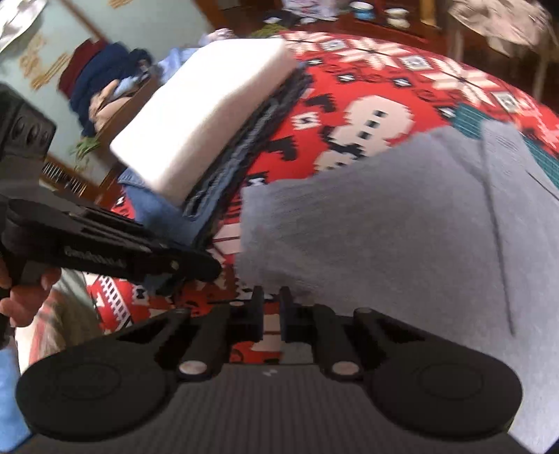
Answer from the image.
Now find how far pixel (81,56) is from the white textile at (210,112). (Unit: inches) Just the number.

49.6

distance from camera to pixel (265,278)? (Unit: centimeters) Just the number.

20.9

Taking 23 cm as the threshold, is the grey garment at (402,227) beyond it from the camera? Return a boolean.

false

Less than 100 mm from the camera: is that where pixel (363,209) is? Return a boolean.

false

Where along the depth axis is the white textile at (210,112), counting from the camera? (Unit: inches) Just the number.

8.5

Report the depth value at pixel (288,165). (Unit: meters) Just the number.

0.250

